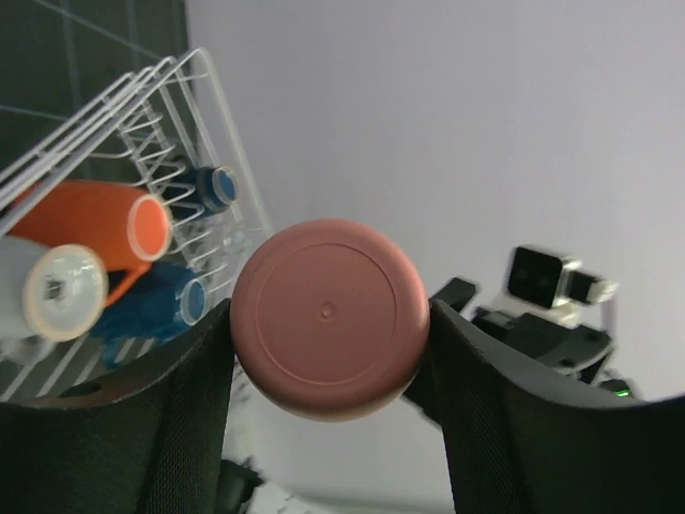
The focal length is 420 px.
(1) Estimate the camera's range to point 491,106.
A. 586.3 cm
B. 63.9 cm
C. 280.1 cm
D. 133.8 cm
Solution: B
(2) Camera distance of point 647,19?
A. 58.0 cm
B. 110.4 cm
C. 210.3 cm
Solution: A
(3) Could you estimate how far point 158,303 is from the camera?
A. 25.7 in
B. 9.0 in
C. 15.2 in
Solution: C
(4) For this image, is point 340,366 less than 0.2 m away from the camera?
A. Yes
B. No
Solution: A
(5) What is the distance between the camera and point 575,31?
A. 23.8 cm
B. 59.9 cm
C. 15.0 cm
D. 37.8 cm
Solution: B
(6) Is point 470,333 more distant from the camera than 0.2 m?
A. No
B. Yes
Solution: A
